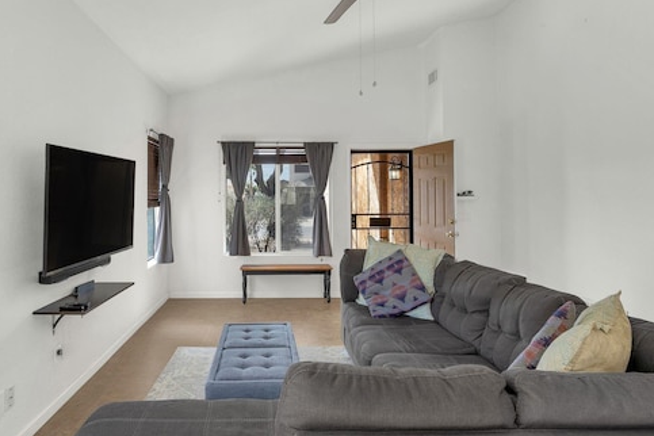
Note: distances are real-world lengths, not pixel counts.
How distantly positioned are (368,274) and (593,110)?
7.62ft

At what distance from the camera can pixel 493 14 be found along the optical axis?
5143 millimetres

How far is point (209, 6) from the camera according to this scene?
3.36 meters

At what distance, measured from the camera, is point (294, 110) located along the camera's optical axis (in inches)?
230

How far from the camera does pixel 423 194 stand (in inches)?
225

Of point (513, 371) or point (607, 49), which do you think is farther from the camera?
point (607, 49)

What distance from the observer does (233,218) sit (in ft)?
19.1

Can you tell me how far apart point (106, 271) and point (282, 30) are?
2.68 m

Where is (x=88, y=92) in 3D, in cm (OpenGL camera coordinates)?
(-175, 92, -327)

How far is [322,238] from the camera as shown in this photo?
19.1ft

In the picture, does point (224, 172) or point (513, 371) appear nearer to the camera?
point (513, 371)

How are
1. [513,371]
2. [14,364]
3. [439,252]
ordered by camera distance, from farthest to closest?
1. [439,252]
2. [14,364]
3. [513,371]

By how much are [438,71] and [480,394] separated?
5016 mm

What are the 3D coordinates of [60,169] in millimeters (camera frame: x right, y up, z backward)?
(-1481, 267, -2470)

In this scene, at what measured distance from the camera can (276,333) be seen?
3.07 meters

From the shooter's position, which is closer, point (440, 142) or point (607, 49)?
point (607, 49)

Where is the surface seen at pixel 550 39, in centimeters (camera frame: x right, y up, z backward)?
(210, 168, -428)

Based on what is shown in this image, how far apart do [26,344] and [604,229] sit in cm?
412

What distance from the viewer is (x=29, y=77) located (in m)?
2.45

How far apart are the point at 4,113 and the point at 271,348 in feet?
6.31

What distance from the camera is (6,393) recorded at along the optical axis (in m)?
2.24

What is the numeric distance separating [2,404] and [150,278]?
113 inches

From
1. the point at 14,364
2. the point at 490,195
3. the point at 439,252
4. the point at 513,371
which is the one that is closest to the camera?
the point at 513,371
